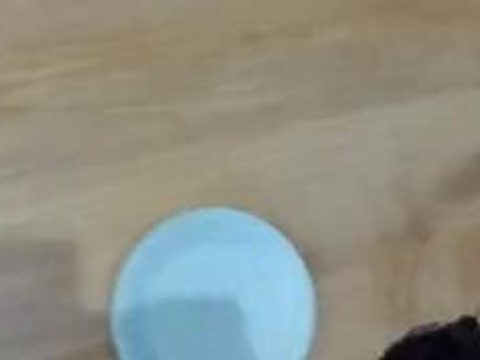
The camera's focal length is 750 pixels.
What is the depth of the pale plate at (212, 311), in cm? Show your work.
Real span ~ 11.6 cm
Edges: (108, 313), (315, 313)
Span in the image = 315 - 108 = 207 px
Depth = focal length * real span / span in the image = 750 * 11.6 / 207 = 42.0 cm
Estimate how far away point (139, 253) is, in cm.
39.6
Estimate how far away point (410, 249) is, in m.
0.48
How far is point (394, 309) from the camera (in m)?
0.47
